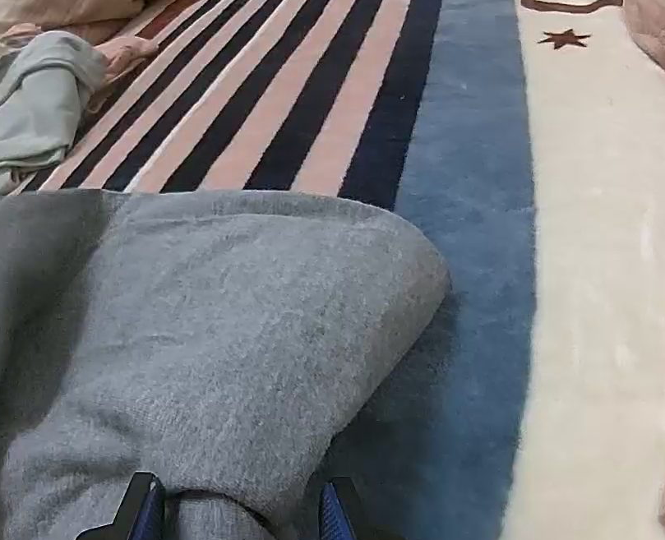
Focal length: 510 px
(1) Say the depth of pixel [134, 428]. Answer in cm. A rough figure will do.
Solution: 11 centimeters
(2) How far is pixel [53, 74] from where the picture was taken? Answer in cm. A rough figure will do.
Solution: 44 centimeters
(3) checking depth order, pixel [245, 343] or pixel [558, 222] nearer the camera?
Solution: pixel [245, 343]
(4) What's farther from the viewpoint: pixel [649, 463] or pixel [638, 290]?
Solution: pixel [638, 290]
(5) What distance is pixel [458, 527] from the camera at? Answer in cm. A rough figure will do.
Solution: 13 centimeters
